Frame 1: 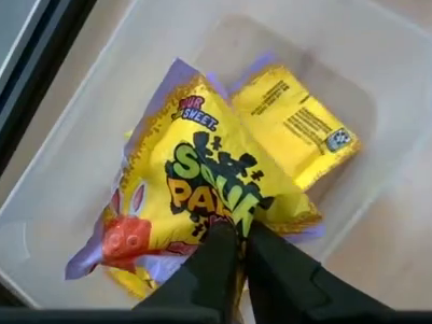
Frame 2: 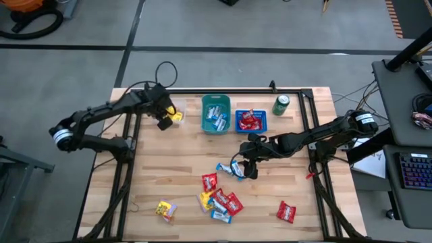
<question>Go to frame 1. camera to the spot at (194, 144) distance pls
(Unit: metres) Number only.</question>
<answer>0.104</answer>
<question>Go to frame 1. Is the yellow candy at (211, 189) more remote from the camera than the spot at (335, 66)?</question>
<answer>no</answer>
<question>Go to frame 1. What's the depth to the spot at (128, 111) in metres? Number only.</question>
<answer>0.218</answer>
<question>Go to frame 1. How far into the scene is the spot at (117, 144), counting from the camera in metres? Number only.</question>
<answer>0.218</answer>
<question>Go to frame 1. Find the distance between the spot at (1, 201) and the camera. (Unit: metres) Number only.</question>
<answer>0.235</answer>
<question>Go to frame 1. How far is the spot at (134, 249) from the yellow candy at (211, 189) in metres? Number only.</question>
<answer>0.031</answer>
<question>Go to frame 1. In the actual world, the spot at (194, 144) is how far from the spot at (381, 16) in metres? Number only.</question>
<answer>0.147</answer>
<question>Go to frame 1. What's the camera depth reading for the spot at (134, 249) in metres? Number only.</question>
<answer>0.106</answer>
